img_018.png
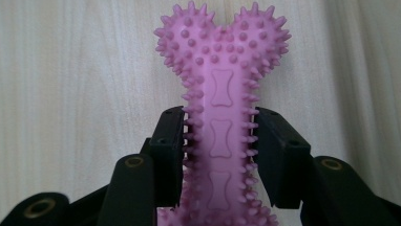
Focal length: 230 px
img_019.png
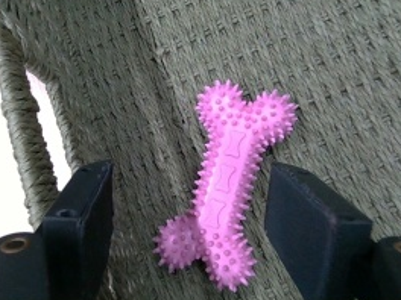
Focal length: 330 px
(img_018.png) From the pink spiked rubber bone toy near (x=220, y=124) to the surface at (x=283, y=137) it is two centimetres.
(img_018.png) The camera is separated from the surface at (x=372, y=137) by twelve centimetres.
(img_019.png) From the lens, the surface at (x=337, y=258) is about seven centimetres away.
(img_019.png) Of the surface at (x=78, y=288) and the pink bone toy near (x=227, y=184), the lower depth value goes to the surface at (x=78, y=288).
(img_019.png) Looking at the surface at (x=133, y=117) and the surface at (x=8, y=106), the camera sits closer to the surface at (x=8, y=106).
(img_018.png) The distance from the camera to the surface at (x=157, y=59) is thirteen centimetres.
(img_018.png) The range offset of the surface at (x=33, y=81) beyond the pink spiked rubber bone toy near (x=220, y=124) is five centimetres.
